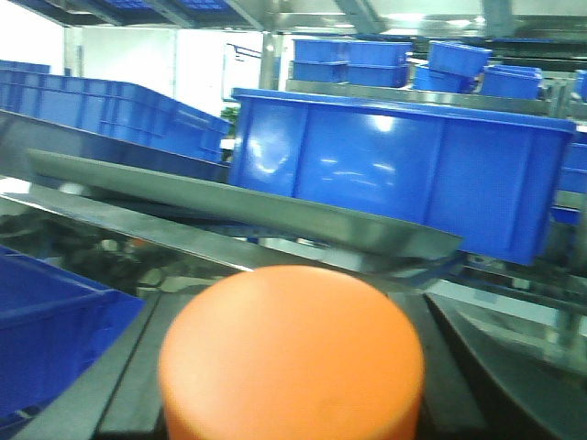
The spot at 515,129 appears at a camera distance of 548 millimetres.
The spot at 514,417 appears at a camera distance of 71 millimetres.
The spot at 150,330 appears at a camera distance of 94 millimetres.
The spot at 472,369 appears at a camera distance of 84 millimetres.
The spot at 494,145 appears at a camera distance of 559 millimetres.
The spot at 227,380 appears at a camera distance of 68 millimetres.
